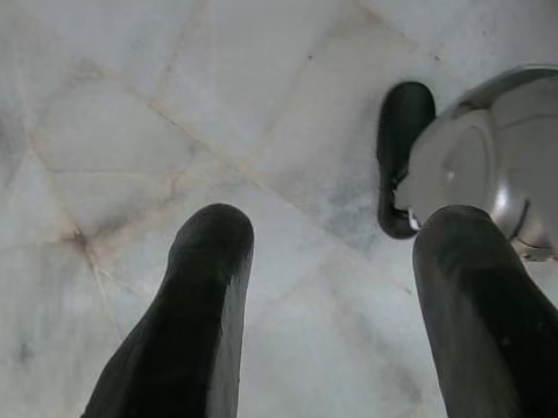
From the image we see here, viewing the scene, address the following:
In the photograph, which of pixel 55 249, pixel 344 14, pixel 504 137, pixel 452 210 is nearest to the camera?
pixel 452 210

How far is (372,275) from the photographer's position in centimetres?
61.8

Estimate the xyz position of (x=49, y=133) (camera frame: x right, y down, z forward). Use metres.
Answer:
(-0.300, -0.099, 0.623)

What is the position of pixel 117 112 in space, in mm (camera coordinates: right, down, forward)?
(-206, -123, 607)

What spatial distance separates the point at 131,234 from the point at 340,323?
0.31m

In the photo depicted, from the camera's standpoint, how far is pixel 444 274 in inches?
3.30

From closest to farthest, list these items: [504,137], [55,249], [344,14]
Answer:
[504,137] < [344,14] < [55,249]

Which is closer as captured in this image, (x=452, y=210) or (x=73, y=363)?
(x=452, y=210)

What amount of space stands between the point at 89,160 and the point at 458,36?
1.605ft

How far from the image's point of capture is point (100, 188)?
632 mm

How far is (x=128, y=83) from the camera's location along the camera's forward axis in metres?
0.60

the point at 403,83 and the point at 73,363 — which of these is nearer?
the point at 403,83

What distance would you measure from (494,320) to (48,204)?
2.211 feet

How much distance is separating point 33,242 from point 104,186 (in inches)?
5.42

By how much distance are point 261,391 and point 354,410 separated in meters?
0.14

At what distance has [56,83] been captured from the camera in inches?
23.89

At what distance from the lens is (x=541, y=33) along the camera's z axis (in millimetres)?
538

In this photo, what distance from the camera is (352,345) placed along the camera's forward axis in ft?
2.11

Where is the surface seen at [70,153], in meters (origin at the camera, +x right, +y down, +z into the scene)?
(-0.274, -0.073, 0.626)

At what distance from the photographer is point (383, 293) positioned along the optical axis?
2.041ft

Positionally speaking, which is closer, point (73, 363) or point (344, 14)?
point (344, 14)

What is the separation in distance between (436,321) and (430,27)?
538 millimetres

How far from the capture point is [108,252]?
2.138 ft
